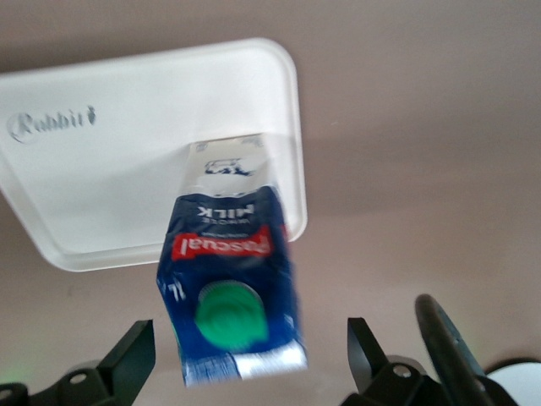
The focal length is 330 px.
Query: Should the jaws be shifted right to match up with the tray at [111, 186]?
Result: No.
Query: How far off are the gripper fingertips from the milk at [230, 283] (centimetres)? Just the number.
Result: 2.3
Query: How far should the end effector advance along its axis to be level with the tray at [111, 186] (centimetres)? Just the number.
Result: 19.6
